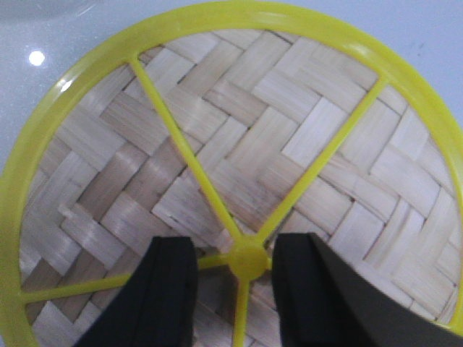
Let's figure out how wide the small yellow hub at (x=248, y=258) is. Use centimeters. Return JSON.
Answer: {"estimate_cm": 1.5}
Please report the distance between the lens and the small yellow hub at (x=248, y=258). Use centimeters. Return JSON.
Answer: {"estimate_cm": 13.2}
